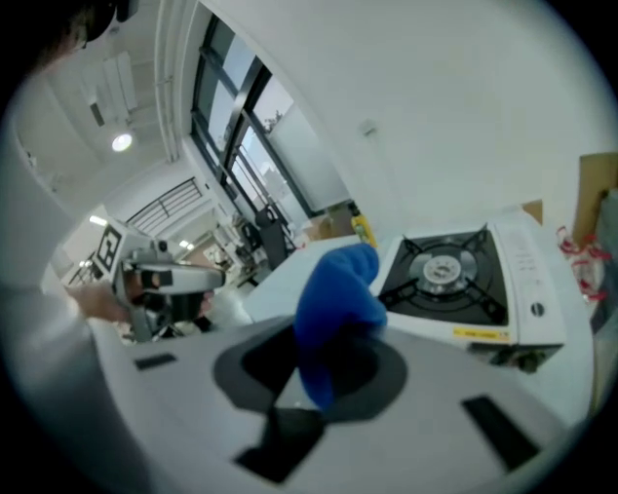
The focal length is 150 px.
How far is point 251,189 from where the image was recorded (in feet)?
9.622

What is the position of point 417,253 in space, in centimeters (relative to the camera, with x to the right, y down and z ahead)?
(23.7, 1.6, 27.5)

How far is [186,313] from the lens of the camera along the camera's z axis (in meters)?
0.160

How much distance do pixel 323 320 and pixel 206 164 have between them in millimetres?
5202

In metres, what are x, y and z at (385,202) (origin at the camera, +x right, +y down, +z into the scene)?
(0.604, -0.353, 1.047)

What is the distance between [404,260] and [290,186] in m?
2.015

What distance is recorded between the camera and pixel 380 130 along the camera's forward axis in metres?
0.734

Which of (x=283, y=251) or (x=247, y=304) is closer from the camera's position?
(x=247, y=304)

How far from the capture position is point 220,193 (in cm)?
372.7

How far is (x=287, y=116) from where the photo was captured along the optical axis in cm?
138.4

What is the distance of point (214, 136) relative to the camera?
2.535 metres

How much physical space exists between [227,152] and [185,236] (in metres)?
3.273

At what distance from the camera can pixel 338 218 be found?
6.619 feet

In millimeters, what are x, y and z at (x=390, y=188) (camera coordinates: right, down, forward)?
(603, -432, 955)

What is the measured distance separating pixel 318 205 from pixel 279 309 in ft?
5.748

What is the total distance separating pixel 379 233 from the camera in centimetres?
113.4

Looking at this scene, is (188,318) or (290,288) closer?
(188,318)

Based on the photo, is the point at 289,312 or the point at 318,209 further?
the point at 318,209

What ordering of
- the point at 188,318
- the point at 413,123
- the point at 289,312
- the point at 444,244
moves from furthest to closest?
the point at 413,123
the point at 289,312
the point at 444,244
the point at 188,318

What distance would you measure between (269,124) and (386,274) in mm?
2329

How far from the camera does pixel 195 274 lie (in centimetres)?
13.5

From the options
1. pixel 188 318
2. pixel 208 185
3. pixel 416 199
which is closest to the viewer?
pixel 188 318

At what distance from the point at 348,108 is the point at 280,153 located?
4.415 feet
